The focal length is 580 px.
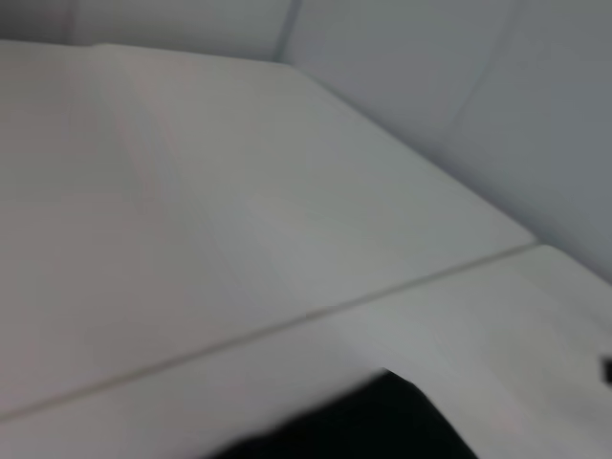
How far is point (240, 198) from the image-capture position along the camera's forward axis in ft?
2.018

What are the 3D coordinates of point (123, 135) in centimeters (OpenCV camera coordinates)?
(-19.1, -10.6, 63.8)

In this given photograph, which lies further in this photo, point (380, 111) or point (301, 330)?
point (380, 111)

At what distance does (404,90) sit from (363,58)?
0.095 m

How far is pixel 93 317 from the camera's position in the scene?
1.315 feet

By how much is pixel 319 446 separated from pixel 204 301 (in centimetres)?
14.4

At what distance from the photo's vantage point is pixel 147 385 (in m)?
0.370

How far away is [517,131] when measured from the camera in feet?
2.726

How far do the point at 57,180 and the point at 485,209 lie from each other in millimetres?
579

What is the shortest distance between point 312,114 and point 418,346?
0.507 m

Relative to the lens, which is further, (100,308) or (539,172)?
(539,172)

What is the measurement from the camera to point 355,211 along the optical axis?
26.96 inches

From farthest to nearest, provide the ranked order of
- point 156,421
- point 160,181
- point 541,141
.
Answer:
point 541,141 > point 160,181 > point 156,421

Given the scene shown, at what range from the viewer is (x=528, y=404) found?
0.496m

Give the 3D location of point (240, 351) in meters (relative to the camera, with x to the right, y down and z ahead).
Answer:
(-0.043, 0.087, 0.425)

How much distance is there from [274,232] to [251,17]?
0.575 m

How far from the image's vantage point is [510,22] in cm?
81.3

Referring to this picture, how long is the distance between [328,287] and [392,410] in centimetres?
14.0

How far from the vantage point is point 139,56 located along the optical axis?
0.856 metres

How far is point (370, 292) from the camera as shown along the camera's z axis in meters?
0.553

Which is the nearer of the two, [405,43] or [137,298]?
[137,298]

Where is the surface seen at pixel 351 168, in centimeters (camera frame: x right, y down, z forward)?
(7.1, -8.7, 79.3)

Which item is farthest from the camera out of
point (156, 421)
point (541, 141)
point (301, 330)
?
point (541, 141)
